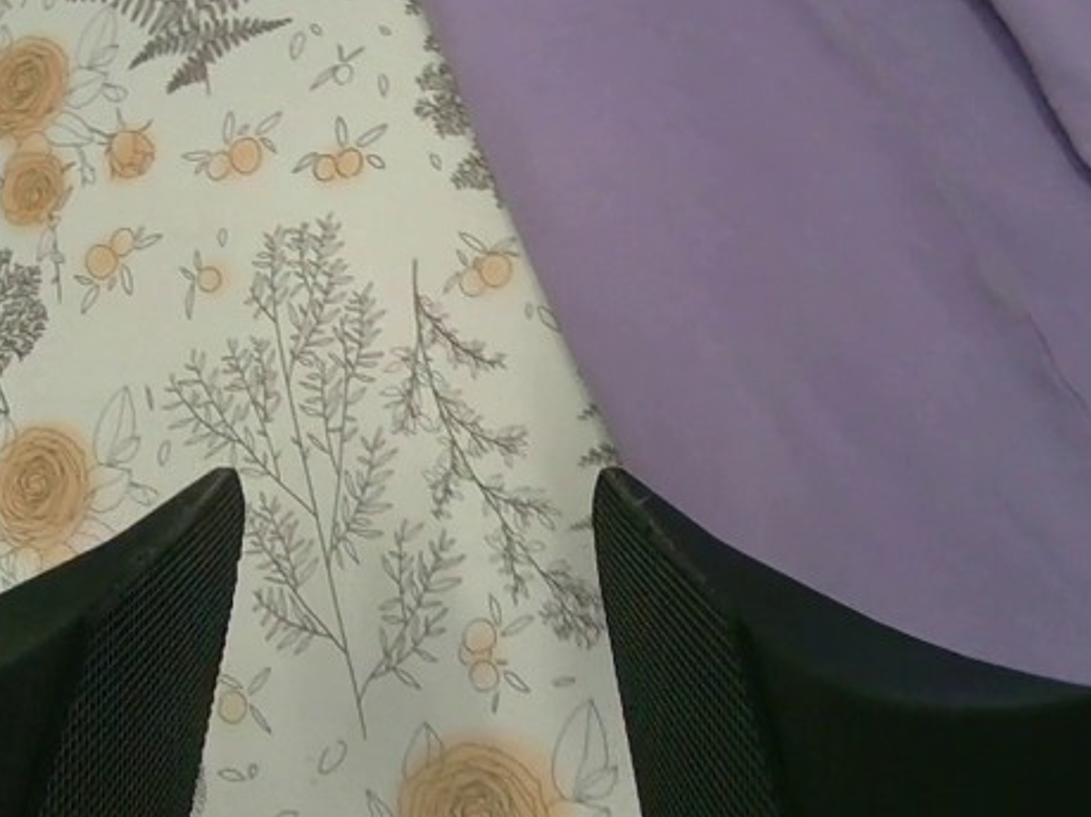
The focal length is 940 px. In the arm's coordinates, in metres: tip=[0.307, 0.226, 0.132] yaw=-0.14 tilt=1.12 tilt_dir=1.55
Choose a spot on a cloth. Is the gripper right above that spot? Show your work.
Cloth: at (821, 86)
Going straight down, the gripper lands at: (523, 535)
Offset right in the picture: about 0.088 m
Offset up in the picture: about 0.123 m
Picture right, in the arm's axes = (cos(yaw), sin(yaw)) = (cos(-0.14), sin(-0.14)) = (0.990, -0.140)
Picture up, in the arm's axes = (-sin(yaw), cos(yaw)) = (0.140, 0.990)
Move = offset right * picture right + offset up * picture up = 0.088 * (0.990, -0.140) + 0.123 * (0.140, 0.990) = (0.104, 0.109) m
Target = tip + move = (0.307, 0.226) + (0.104, 0.109) = (0.411, 0.335) m
Length of the move = sqrt(0.104^2 + 0.109^2) = 0.151 m
Lined up (within 0.02 m)? 0.151 >= 0.02, so no
